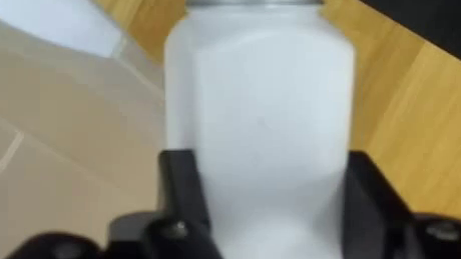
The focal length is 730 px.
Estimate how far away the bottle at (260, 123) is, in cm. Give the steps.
Physical size: about 4.0 cm
Edges: (166, 123), (350, 123)
Apparent size = 350 - 166 = 184 px
Depth = focal length * physical size / apparent size = 730 * 4.0 / 184 = 15.9 cm
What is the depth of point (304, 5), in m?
0.16
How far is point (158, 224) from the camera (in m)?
0.13
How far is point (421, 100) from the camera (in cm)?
45.7
